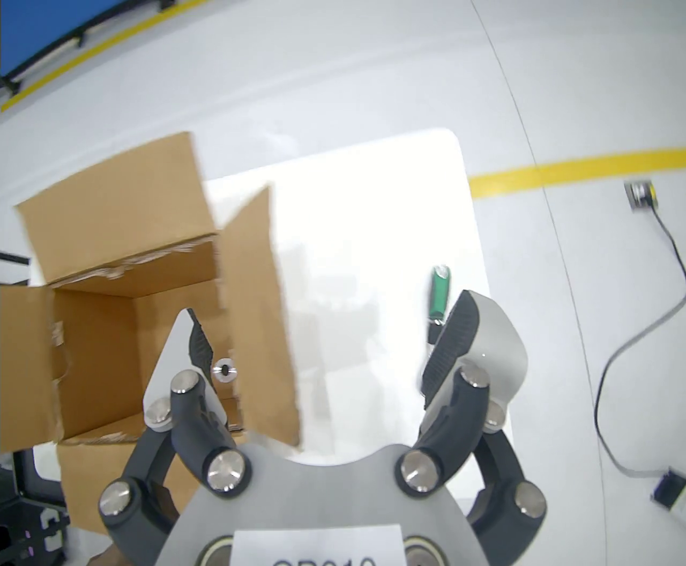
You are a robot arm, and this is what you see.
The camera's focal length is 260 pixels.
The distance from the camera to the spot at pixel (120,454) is 0.30 m.
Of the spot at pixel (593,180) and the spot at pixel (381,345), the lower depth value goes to the spot at pixel (381,345).
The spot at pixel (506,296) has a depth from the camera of 0.94 m.
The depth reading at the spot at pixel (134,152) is 0.30 m.
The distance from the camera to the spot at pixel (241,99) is 1.30 m.
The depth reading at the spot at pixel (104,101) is 1.47 m.
